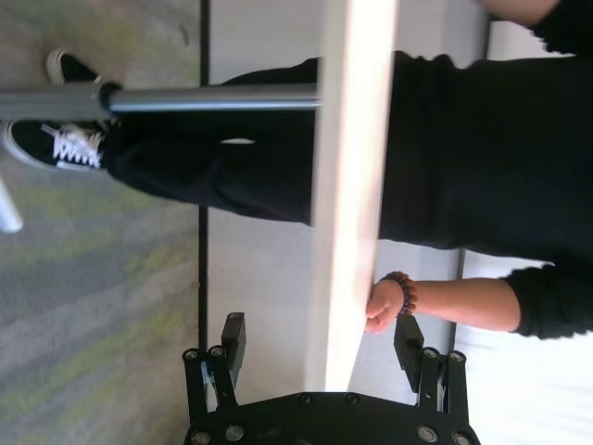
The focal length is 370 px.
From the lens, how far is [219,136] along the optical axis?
2.820 ft

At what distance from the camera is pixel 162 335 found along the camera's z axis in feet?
4.391

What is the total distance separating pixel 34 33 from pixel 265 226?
877 millimetres

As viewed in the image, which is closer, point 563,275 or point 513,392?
point 563,275

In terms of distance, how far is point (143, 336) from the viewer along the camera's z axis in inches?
48.68

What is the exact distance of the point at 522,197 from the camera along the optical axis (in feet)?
1.853

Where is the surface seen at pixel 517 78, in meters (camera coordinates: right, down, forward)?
(0.351, -0.232, 0.575)

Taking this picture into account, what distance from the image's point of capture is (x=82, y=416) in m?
1.026

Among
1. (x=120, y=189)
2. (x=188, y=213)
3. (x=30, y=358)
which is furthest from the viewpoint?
(x=188, y=213)

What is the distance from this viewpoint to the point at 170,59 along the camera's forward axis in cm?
124.7

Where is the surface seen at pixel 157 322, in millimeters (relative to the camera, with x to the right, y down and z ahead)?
(-496, 350, 1304)

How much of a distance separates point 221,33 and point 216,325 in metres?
1.171

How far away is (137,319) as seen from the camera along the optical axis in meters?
1.205

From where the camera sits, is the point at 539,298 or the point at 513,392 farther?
the point at 513,392

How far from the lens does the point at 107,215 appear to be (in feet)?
3.439

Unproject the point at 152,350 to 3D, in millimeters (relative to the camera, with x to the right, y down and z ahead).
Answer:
(-511, 449, 1290)

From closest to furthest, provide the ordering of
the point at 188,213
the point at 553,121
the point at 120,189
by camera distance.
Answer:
1. the point at 553,121
2. the point at 120,189
3. the point at 188,213

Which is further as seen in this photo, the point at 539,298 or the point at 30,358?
the point at 30,358

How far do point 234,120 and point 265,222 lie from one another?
63.5cm

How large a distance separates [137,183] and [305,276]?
2.321 feet

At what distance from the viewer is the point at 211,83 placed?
142.9cm

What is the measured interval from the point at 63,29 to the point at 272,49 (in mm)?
681

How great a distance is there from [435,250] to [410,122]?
704mm
